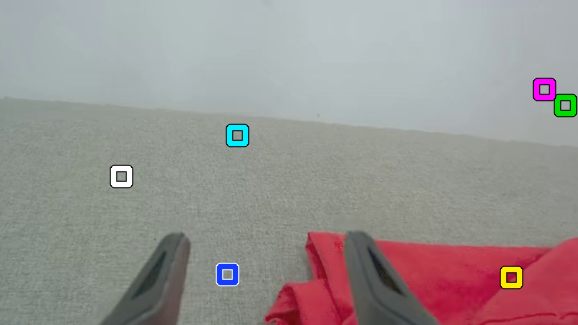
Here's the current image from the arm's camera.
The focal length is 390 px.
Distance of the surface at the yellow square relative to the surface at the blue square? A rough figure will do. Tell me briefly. Around 7 inches, point to point.
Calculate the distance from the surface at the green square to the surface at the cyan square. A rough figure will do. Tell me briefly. Roughly 32 inches.
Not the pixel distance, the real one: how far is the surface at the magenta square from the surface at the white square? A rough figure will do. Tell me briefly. Around 34 inches.
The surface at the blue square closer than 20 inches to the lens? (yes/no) Yes.
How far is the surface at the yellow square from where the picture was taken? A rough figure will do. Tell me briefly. Roughly 10 inches.
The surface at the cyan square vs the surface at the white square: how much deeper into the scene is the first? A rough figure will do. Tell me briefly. Close to 4 inches.
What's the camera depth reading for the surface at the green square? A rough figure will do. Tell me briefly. About 34 inches from the camera.
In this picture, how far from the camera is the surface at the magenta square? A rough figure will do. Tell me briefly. Around 33 inches.
